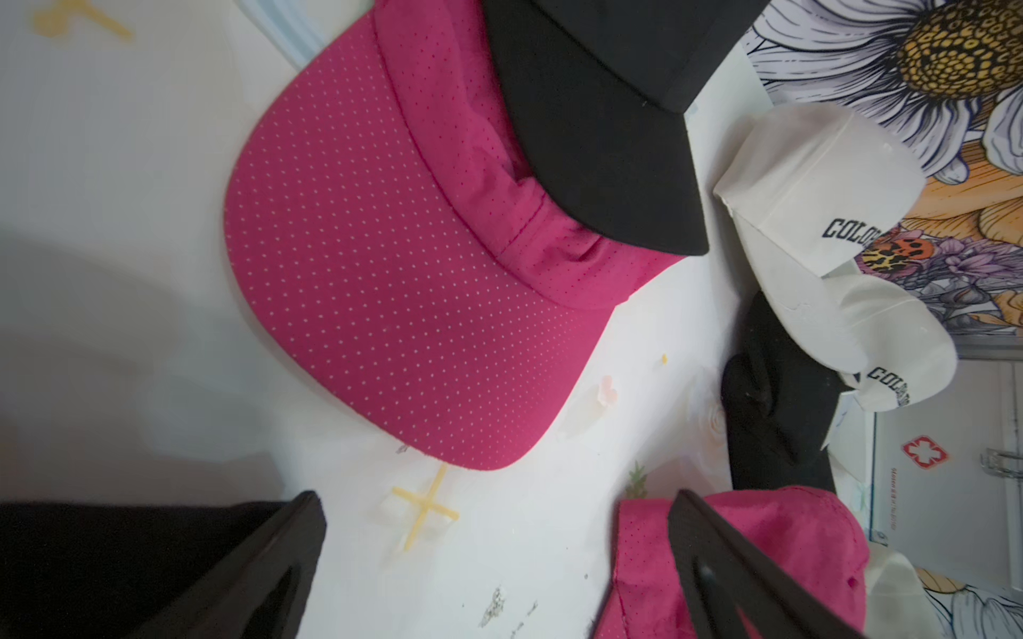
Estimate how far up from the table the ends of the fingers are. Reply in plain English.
I'd estimate 61 mm.
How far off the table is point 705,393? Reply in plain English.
Its height is 0 mm.
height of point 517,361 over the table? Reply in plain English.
Its height is 16 mm.
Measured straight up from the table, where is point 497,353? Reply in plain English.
Its height is 16 mm.
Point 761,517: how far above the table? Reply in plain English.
It's 55 mm up.
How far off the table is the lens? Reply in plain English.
The camera is at 143 mm.
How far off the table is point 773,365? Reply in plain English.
It's 32 mm up.
